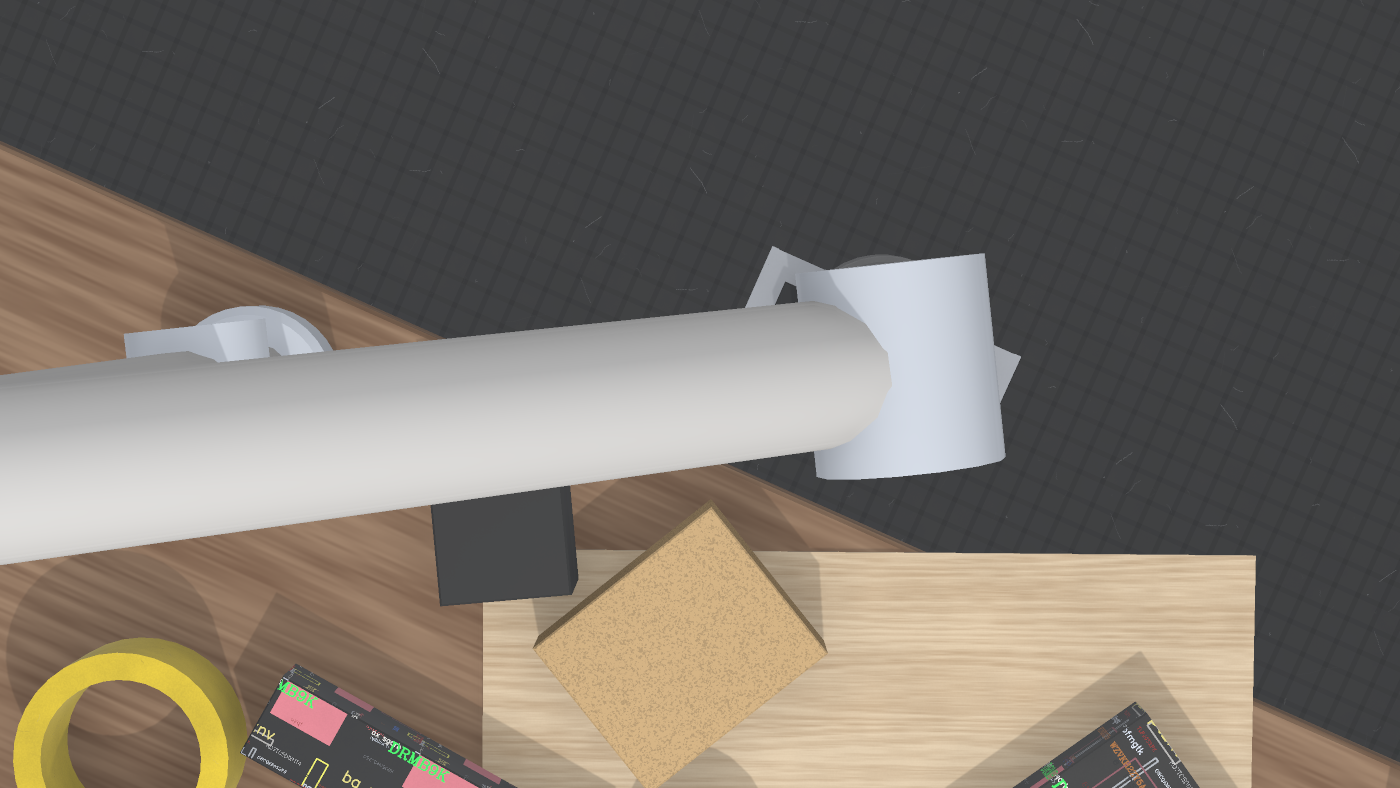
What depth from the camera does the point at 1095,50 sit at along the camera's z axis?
6.648 feet

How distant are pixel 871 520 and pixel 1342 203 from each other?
1.568 feet

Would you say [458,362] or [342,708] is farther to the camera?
[342,708]

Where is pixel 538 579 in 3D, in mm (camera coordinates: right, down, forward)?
(-75, 86, 1121)

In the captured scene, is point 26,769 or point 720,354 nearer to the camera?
point 720,354

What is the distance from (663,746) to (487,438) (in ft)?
1.603

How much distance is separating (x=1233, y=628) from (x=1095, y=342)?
873mm

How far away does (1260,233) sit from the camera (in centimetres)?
203.4

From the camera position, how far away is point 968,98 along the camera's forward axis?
2.029 metres

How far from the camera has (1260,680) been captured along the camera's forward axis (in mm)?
2052

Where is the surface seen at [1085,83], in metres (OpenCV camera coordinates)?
(0.324, -0.261, 2.028)

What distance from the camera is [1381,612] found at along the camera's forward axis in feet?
6.723

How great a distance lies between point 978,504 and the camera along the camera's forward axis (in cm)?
204.5

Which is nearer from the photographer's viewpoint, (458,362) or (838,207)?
(458,362)

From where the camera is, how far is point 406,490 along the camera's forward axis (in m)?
0.678

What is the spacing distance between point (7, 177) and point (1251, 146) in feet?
3.858

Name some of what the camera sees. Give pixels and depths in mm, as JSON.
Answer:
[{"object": "box", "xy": [680, 646], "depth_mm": 1141}]

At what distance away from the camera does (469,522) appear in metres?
1.120
